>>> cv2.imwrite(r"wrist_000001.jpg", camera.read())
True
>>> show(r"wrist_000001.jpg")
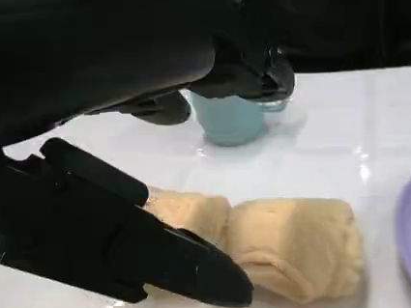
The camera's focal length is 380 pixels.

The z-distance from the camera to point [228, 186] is 36.2cm.
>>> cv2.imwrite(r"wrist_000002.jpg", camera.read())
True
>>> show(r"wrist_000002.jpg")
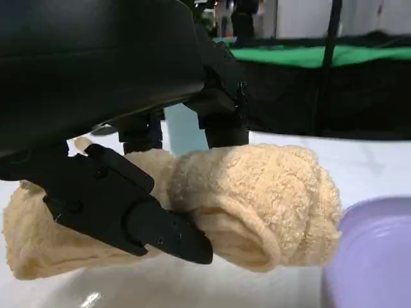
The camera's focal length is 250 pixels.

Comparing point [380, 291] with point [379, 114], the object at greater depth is point [379, 114].
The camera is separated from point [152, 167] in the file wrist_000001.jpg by 42.6cm.
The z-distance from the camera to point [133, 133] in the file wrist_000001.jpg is 50.9cm.
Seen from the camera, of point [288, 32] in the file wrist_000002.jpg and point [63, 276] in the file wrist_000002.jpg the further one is point [288, 32] in the file wrist_000002.jpg.
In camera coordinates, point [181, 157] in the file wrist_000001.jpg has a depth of 42.8cm.
